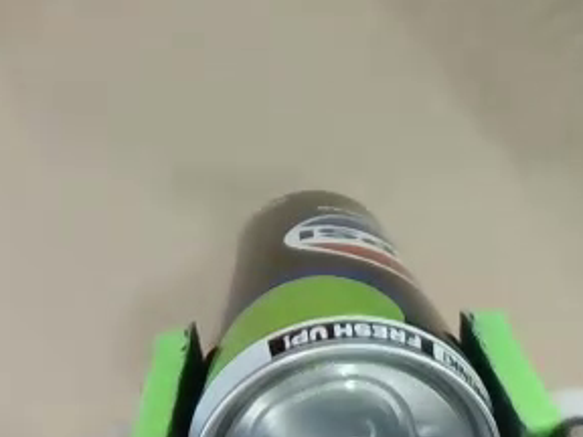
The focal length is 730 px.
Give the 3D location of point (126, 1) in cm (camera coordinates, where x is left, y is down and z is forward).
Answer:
(9.9, -12.8, 41.6)

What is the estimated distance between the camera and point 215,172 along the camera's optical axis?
41.6cm

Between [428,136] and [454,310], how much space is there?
10.5cm

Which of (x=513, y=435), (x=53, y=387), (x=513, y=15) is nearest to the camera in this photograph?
(x=513, y=435)

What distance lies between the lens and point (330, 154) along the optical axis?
1.395 ft

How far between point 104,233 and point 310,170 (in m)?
0.123

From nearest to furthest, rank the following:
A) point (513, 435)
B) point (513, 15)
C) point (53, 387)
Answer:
point (513, 435) < point (53, 387) < point (513, 15)

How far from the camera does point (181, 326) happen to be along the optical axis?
408 mm

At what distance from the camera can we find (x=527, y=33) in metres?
0.447

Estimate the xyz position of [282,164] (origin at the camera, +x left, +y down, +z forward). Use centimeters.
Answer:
(0.5, -3.1, 42.1)

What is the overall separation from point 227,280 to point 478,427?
12.04 inches

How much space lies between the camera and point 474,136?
438mm

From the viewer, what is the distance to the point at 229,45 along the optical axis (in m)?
0.422

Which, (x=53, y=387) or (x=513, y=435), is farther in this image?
(x=53, y=387)

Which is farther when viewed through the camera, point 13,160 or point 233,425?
point 13,160

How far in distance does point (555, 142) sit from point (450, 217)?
3.43 inches

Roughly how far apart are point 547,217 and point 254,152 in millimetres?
186

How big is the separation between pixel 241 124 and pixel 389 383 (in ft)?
1.056

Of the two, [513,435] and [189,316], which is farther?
[189,316]

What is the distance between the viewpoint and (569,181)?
0.444 meters

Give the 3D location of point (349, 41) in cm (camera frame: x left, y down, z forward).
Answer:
(-3.5, -10.6, 43.1)

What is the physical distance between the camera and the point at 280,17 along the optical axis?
427 mm

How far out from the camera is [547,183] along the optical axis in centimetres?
44.2
